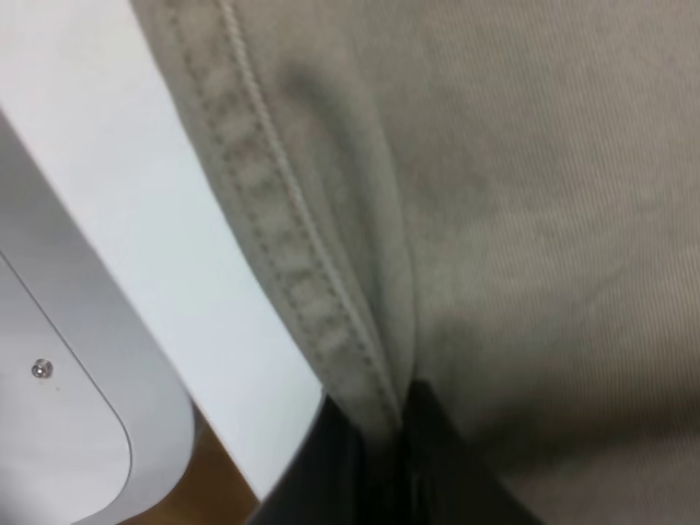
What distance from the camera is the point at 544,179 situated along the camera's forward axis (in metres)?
0.106

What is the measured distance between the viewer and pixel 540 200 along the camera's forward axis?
0.353 ft

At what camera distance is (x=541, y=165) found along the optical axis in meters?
0.106

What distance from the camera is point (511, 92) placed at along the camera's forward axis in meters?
0.102
